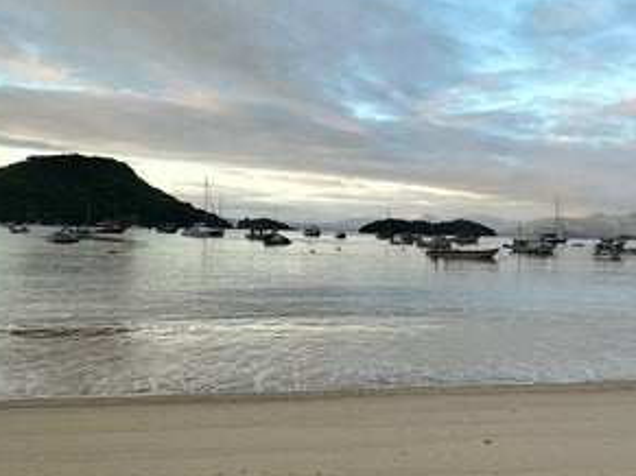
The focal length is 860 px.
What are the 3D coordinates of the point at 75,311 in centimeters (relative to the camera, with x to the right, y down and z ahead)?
(-728, 226, 2858)

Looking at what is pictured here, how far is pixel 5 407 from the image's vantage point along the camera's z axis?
38.2ft

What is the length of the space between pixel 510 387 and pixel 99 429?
19.2 ft

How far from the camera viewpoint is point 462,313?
28.9 meters

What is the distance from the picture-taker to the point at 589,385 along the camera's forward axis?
1263 cm

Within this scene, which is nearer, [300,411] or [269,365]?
[300,411]

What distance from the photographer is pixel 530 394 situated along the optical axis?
11.6 meters

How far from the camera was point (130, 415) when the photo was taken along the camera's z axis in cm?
1040

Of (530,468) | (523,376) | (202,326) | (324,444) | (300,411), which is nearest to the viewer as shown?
(530,468)

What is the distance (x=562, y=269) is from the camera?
73.0 meters

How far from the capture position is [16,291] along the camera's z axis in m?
37.5

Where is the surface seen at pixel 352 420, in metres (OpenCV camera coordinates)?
(0.41, 2.02, 9.60)

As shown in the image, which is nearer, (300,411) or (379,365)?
(300,411)

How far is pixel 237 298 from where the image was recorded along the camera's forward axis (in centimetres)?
3530

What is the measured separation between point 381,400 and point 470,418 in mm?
2024

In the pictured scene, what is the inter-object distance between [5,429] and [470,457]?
5055mm

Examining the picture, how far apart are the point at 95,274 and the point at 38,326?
29.4m

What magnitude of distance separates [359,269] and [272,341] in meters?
46.5

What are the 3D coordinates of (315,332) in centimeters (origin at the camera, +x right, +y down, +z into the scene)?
(1, 241, 2217)

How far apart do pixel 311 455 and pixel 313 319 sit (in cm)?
1820

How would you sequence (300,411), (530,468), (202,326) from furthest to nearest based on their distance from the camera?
1. (202,326)
2. (300,411)
3. (530,468)

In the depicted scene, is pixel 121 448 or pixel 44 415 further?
pixel 44 415

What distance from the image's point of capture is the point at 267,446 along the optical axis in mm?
8266
